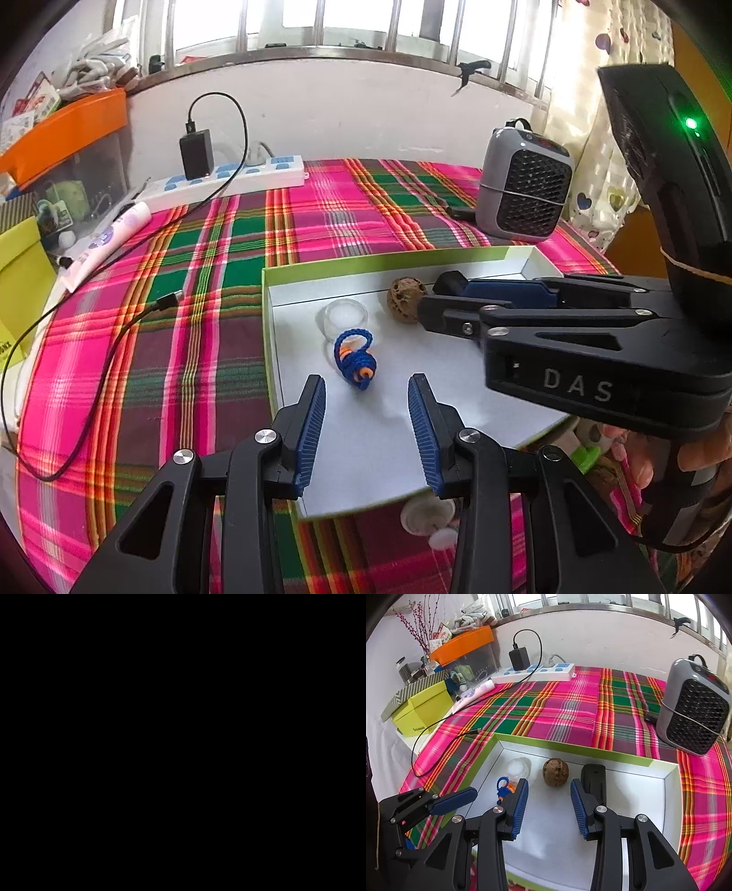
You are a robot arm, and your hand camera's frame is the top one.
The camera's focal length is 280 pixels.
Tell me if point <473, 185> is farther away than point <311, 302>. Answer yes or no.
Yes
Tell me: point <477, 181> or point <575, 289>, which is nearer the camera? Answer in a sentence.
The nearer one is point <575, 289>.
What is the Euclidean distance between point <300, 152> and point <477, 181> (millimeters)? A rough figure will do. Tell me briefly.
roughly 334 millimeters
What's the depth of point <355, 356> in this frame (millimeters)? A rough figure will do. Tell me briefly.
Around 152 millimeters.
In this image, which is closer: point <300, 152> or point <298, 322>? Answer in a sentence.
The closer one is point <298, 322>.
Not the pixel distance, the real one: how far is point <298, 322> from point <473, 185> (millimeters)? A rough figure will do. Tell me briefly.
Approximately 401 millimeters.
